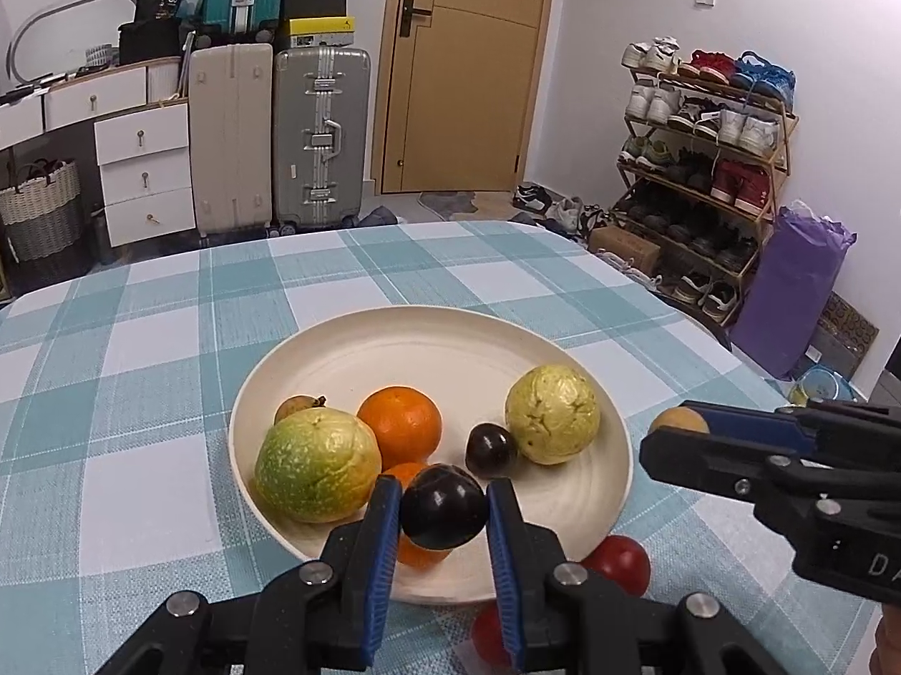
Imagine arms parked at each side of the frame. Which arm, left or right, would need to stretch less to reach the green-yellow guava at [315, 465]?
left
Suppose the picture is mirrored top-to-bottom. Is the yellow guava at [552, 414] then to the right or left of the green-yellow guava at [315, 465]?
right
